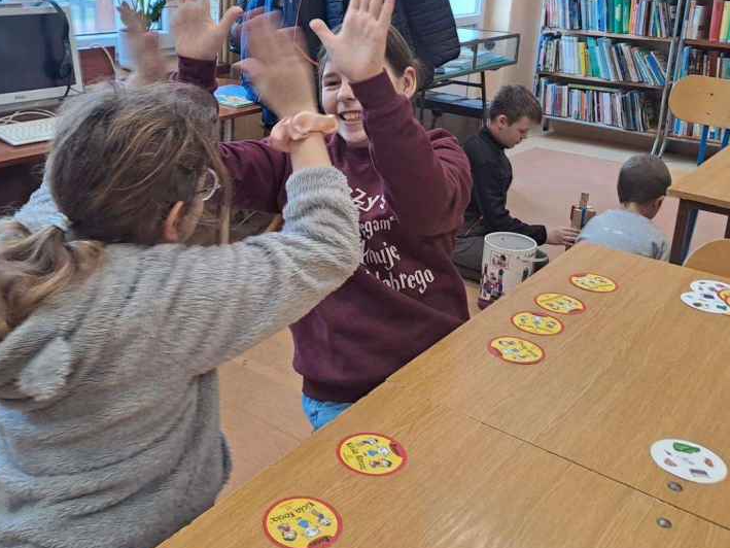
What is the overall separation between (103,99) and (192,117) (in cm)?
10

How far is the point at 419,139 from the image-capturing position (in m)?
1.13

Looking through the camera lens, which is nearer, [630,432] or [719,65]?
[630,432]

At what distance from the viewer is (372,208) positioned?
1358 millimetres

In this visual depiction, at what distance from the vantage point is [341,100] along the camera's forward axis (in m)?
1.35

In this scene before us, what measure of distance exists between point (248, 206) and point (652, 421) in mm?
769

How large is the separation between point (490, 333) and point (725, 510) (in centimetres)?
47

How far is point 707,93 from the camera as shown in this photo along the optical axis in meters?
3.48

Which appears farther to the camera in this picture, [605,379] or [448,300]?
[448,300]

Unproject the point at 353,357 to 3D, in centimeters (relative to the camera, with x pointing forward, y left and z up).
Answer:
(135, 2, -14)

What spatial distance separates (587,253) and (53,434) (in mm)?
1147

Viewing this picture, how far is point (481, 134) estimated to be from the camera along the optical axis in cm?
328

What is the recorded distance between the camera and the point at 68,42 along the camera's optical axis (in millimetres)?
2864

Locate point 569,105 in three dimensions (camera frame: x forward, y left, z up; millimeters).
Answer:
(5957, -1535, 1261)

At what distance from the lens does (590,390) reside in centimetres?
113

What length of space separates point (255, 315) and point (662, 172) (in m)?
2.17

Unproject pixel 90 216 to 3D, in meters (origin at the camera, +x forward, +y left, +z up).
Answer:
(0.86, 0.30, 0.06)

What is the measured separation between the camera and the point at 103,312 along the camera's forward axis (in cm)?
80

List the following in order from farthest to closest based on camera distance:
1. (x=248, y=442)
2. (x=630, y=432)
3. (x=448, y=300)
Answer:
(x=248, y=442)
(x=448, y=300)
(x=630, y=432)

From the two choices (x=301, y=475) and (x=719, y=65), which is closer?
(x=301, y=475)

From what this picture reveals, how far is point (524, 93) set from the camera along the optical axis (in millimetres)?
3247

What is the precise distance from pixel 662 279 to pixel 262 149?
2.61ft

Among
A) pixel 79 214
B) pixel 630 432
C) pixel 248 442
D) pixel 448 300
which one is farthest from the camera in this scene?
pixel 248 442
